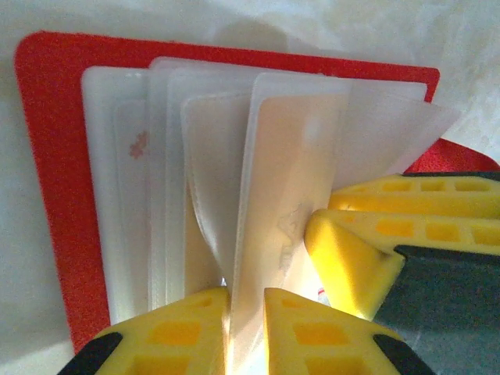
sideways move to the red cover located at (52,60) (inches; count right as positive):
-1.5
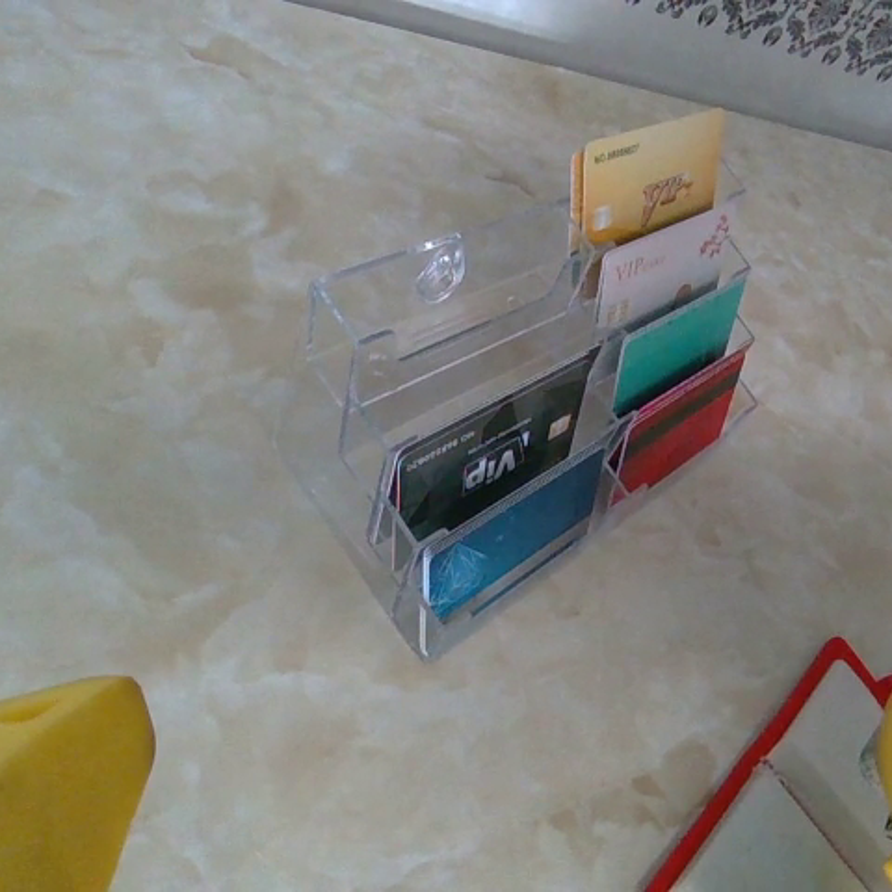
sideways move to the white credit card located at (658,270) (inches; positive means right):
2.2
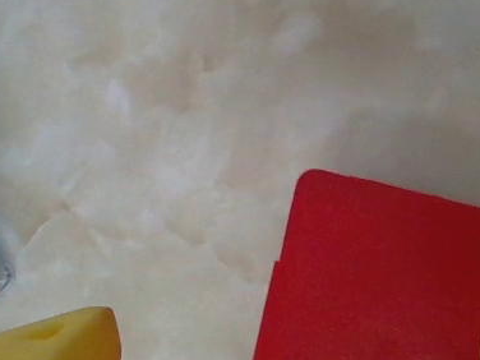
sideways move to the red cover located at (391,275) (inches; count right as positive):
0.9
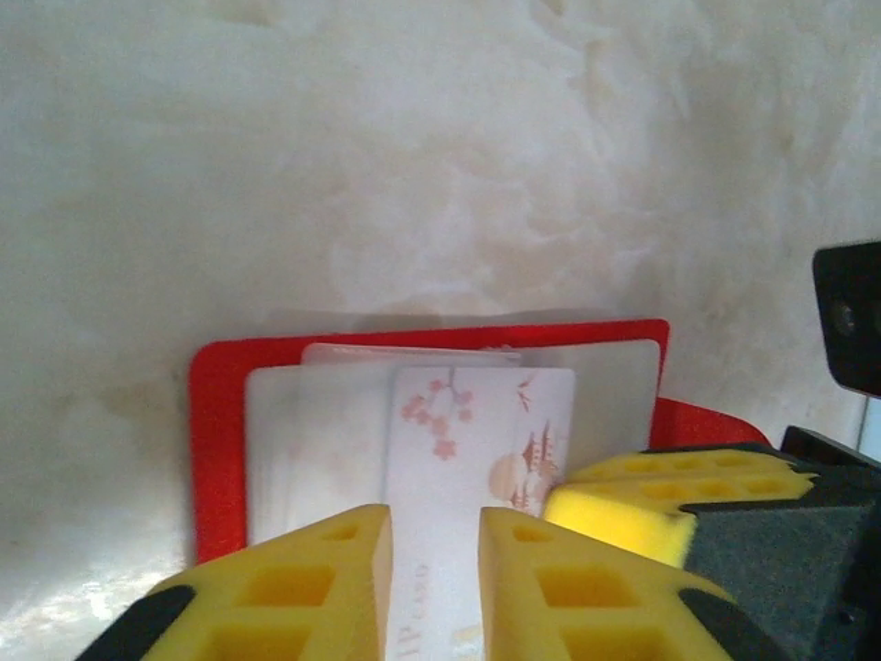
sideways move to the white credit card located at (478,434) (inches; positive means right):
0.4
